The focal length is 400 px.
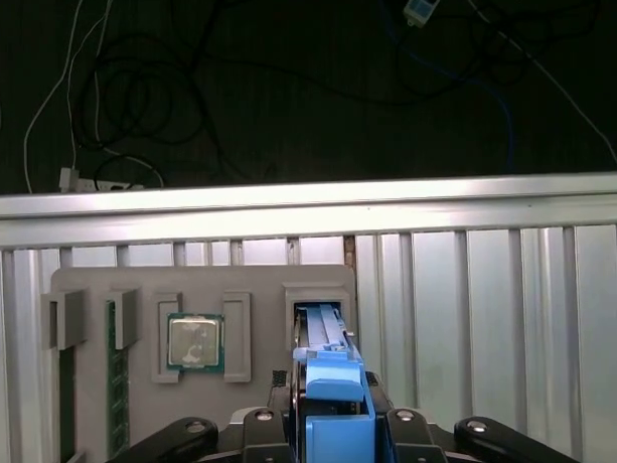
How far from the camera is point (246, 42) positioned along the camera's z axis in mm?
1111

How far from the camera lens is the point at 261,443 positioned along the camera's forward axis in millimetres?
93

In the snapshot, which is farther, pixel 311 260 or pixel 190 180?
pixel 190 180

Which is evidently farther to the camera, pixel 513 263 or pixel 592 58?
pixel 592 58

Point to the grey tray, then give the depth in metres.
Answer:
[95,284], 0.268 metres

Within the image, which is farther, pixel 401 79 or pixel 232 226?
pixel 401 79

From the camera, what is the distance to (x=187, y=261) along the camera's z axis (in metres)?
0.28

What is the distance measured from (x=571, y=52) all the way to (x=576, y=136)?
24.2 centimetres

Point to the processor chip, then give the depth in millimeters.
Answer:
(195, 342), 257 millimeters

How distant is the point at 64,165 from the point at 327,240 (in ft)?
3.58

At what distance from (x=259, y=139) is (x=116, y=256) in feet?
2.88

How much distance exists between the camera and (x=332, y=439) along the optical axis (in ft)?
0.37

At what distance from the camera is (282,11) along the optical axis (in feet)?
3.65

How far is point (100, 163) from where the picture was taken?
3.611 ft

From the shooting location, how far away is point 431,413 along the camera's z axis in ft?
0.93

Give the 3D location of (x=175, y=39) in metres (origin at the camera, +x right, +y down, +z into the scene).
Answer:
(-0.372, -0.537, 1.108)

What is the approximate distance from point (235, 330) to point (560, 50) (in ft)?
4.33

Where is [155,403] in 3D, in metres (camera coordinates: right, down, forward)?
(-0.105, 0.117, 0.269)

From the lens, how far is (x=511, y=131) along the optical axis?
1.14 m
